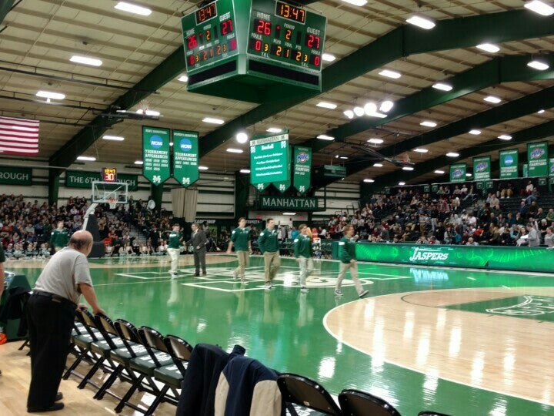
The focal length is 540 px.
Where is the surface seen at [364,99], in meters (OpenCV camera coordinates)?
(4.00, -4.95, 24.70)

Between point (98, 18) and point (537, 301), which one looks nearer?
point (537, 301)

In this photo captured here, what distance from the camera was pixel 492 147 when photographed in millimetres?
34390

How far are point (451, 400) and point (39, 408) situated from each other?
3.68m

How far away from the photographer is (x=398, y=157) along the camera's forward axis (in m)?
35.4

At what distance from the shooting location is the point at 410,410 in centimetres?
479

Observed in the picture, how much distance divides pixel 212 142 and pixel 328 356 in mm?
23153

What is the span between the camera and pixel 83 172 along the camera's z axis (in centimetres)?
3379

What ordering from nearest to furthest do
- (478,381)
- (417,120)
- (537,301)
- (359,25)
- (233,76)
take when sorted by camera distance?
1. (478,381)
2. (233,76)
3. (537,301)
4. (359,25)
5. (417,120)

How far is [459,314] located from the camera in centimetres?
1017

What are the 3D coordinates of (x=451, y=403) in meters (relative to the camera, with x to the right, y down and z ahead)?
(1.62, 1.82, 4.98)

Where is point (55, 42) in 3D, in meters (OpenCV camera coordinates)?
(-7.05, -5.26, 17.74)

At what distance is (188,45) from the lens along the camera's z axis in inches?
407

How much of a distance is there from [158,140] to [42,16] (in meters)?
6.48

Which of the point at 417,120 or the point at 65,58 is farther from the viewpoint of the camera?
the point at 417,120

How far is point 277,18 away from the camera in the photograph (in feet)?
31.7

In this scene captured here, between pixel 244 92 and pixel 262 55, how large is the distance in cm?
92

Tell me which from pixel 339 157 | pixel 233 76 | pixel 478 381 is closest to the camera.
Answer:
pixel 478 381

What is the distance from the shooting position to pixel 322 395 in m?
2.98

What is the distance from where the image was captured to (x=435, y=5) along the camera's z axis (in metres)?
15.4

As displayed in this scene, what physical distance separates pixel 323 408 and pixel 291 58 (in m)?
7.62

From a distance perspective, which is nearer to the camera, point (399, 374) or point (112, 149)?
point (399, 374)

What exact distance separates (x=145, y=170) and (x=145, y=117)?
6.60 ft
